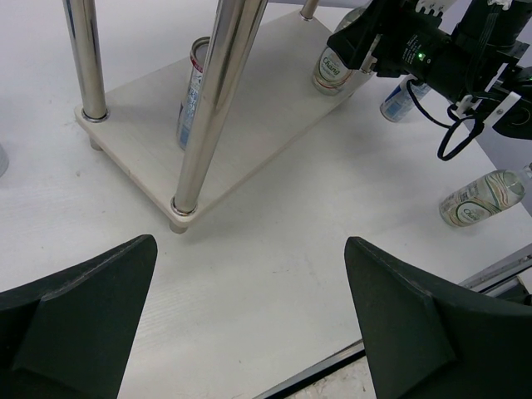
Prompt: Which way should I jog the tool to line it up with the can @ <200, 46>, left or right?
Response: Should be left.

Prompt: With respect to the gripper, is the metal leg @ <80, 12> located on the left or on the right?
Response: For the metal leg @ <80, 12>, it's left.

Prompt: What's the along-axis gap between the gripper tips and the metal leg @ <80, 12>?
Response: 212 millimetres in the pointing direction.

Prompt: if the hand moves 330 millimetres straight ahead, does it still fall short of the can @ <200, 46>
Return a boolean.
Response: False

